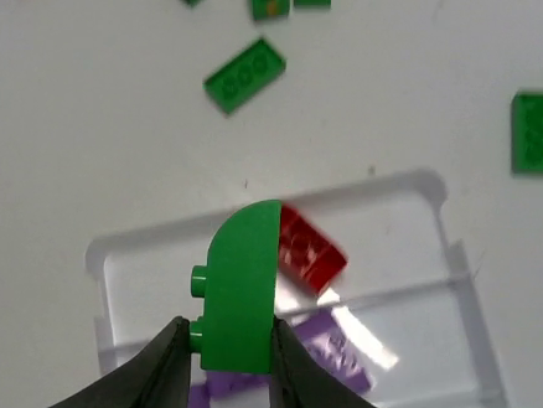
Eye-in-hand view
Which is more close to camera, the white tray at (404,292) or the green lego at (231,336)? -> green lego
